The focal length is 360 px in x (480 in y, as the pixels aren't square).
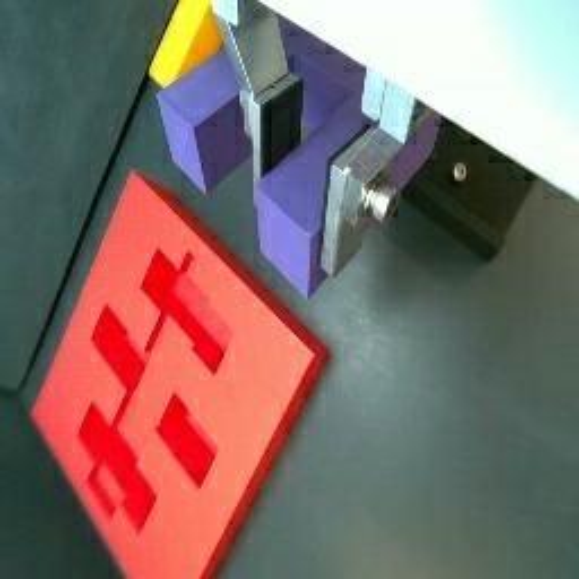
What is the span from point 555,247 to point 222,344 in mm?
285

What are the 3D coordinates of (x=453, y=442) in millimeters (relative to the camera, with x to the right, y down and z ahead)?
(135, 89, 278)

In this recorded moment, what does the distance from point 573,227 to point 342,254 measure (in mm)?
224

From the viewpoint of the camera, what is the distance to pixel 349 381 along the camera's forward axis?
0.312 meters

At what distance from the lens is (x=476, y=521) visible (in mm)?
269

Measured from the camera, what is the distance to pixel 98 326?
0.367 m

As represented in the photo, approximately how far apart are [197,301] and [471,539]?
0.285 m

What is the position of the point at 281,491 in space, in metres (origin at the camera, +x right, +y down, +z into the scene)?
(-0.001, 0.139, 0.328)

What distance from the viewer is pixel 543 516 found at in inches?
9.99

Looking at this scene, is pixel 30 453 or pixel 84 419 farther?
pixel 30 453

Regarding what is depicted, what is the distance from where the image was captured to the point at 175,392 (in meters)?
0.320

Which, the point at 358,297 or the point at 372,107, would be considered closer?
the point at 372,107

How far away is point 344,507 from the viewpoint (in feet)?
1.004

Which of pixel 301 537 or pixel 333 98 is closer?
pixel 333 98

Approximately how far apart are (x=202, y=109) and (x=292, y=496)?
261 mm

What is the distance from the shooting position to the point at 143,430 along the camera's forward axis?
0.337 meters

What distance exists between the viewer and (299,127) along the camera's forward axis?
0.527 ft

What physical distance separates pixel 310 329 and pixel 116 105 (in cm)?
30.4

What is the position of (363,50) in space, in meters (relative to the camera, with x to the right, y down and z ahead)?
(0.017, -0.039, 0.075)

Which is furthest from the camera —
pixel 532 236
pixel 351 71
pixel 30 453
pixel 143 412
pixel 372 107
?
pixel 30 453

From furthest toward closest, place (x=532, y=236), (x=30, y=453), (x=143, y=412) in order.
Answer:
(x=30, y=453), (x=143, y=412), (x=532, y=236)

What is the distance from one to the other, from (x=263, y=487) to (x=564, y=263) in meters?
0.284

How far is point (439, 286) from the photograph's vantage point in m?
0.289
